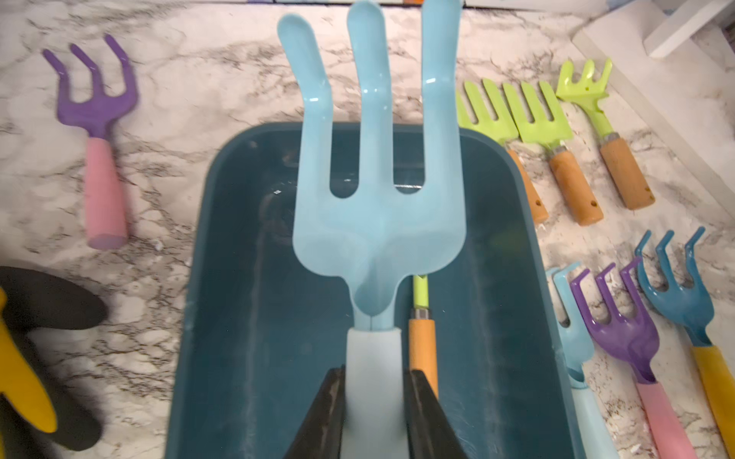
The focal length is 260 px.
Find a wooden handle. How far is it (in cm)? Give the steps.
Location: (578, 193)
Edges: (557, 153), (592, 223)
Apparent size = sqrt((592 - 557)^2 + (223 - 153)^2) = 78 px
Physical size: about 8.3 cm
Distance from the camera = focal length * physical size / apparent size = 260 * 8.3 / 78 = 27.7 cm
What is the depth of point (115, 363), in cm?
21.1
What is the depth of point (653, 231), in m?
0.300
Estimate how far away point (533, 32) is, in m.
0.369
